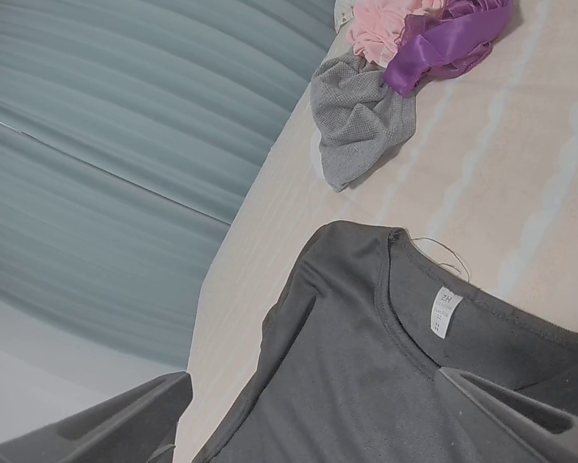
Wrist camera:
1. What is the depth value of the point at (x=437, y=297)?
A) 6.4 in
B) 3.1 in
A
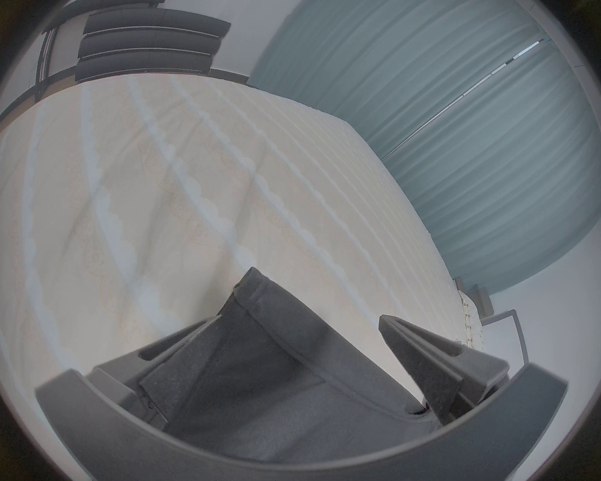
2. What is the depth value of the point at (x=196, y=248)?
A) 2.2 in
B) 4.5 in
B
